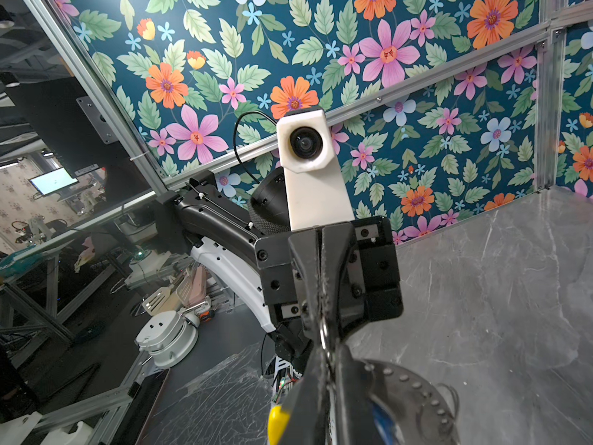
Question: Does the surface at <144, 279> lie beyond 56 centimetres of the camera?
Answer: yes

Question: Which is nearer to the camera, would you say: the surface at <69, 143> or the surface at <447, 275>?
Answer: surface at <447, 275>

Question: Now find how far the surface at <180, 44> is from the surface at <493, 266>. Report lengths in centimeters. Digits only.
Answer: 84.0

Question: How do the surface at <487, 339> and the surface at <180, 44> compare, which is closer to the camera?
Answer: surface at <487, 339>

